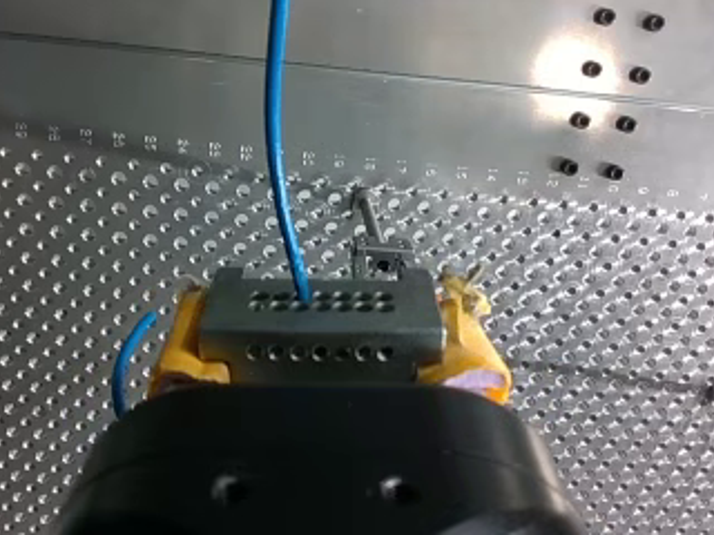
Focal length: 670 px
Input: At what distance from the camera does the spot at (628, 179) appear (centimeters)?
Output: about 45 centimeters
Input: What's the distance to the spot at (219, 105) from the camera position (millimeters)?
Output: about 413 millimeters
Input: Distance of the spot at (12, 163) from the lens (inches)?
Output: about 16 inches
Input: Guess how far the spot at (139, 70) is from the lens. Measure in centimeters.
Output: about 40 centimeters
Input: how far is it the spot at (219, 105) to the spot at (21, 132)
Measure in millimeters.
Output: about 126 millimeters
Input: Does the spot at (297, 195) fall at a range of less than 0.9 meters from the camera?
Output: yes
